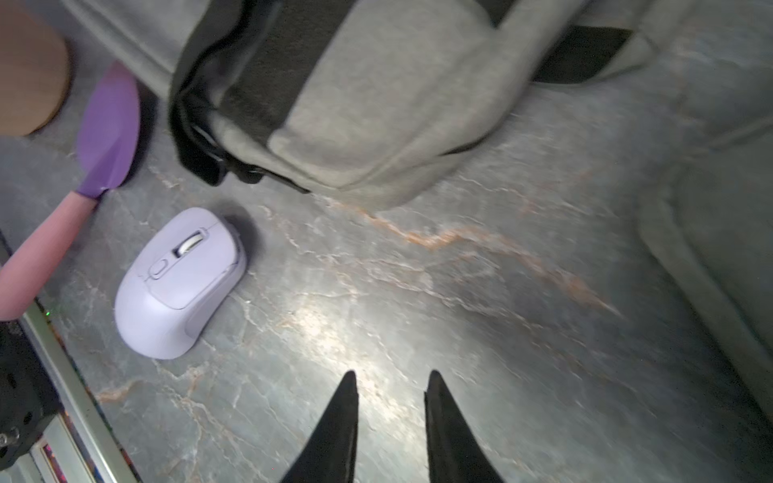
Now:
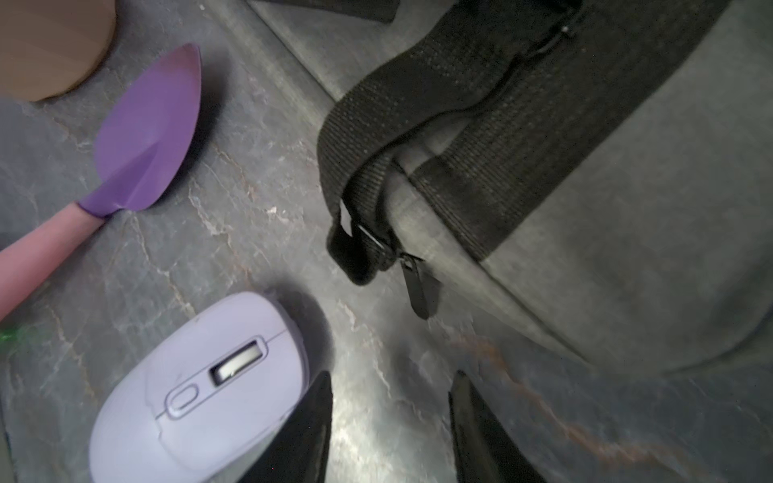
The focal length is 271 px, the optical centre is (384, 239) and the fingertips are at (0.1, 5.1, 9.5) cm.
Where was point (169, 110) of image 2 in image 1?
[121, 110]
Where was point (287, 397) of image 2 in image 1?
[225, 259]
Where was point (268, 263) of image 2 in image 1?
[209, 195]
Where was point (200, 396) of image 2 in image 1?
[169, 264]
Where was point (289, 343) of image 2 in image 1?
[222, 229]
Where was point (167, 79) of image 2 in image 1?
[114, 89]
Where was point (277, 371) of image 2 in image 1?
[215, 245]
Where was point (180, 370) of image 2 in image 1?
[155, 255]
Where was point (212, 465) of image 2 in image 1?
[186, 304]
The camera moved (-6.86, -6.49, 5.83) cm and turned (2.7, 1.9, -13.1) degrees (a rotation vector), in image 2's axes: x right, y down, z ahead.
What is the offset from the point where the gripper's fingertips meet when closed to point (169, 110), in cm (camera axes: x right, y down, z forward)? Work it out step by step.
Same point in image 1: (121, 110)
Lens distortion: small
With the camera's turn undone = (121, 110) rotated by (-2.7, -1.9, 13.1) degrees = (146, 65)
Parallax in y = 65 - 110 = -45 px
Pixels from centre = 65 - 239 = -174 px
Depth = (focal length * move down - pixels from centre * move ahead) / parallax = (271 * (-6.49) - (-174) * 5.83) / (-45) = (-1758.79 - (-1014.42)) / (-45) = -744.37 / (-45) = 16.5 cm
Right of the camera: about -13.1 cm
Down from the camera: about -7.3 cm
From the fingertips = (right, down, depth) - fingertips = (-13.1, -7.3, 16.5) - (0.1, 5.1, 9.5) = (-13.2, -12.4, 7.0) cm
Between the fingers? no
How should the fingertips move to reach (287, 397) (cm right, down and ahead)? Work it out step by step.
Same point in image 1: (225, 259)
Lens distortion: small
With the camera's turn undone = (225, 259) rotated by (-2.7, -1.9, 13.1) degrees = (211, 234)
Parallax in y = 234 - 397 = -163 px
Pixels from centre = 234 - 239 = -5 px
Depth = (focal length * move down - pixels from centre * move ahead) / parallax = (271 * (-6.49) - (-5) * 5.83) / (-163) = (-1758.79 - (-29.15)) / (-163) = -1729.64 / (-163) = 10.6 cm
Right of the camera: about -3.8 cm
Down from the camera: about 5.8 cm
From the fingertips = (right, down, depth) - fingertips = (-3.8, 5.8, 10.6) - (0.1, 5.1, 9.5) = (-3.9, 0.7, 1.1) cm
Between the fingers? maybe
